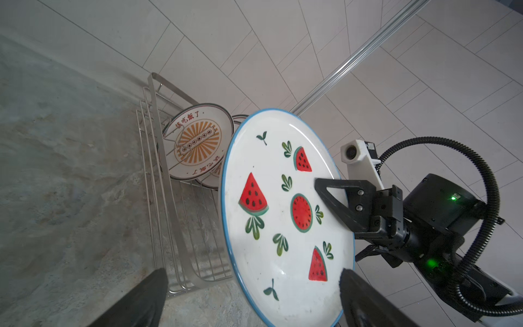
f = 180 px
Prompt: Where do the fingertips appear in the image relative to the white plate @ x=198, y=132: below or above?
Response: Below.

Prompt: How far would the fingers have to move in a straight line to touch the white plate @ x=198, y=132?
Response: 36.1 centimetres.

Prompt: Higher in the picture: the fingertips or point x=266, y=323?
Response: The fingertips.

